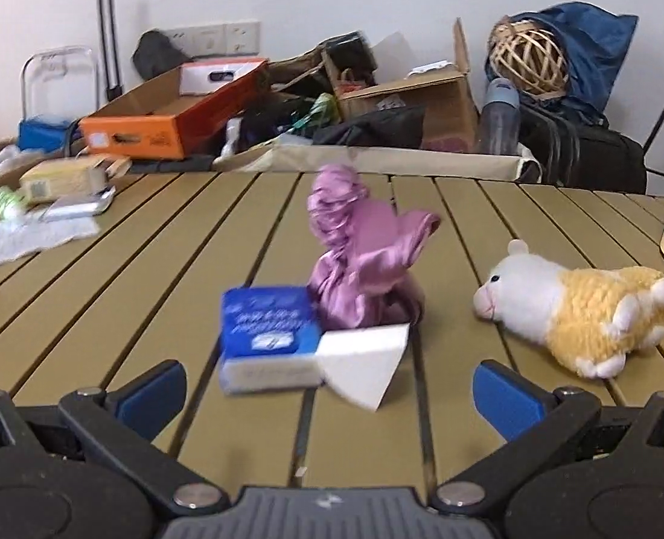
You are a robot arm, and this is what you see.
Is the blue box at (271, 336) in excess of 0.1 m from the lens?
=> yes
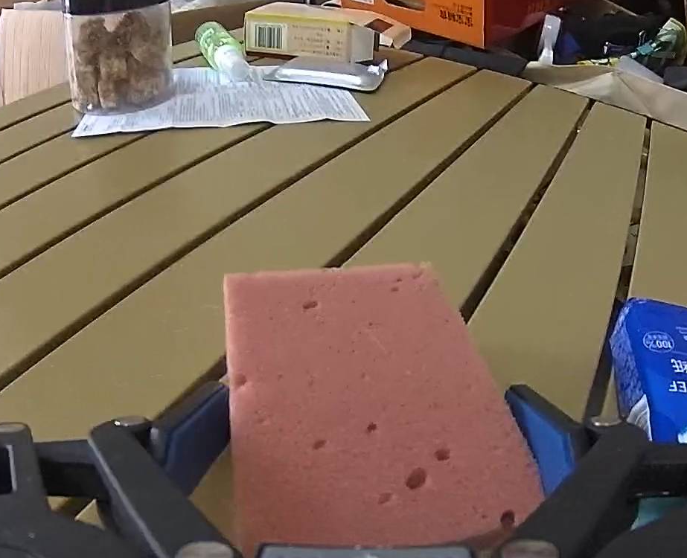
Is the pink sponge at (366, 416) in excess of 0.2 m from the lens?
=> no
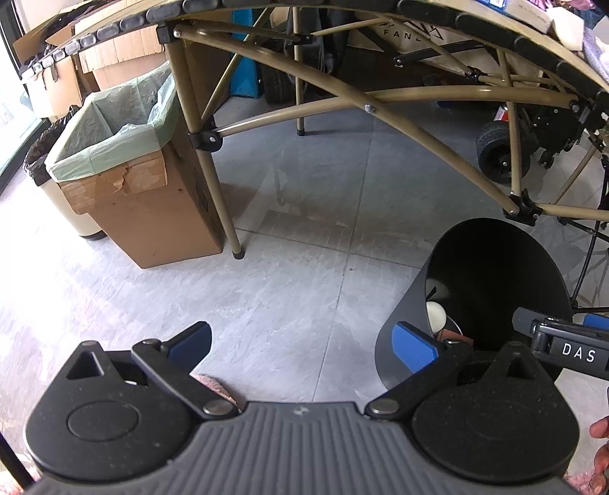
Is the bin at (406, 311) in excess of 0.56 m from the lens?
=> no
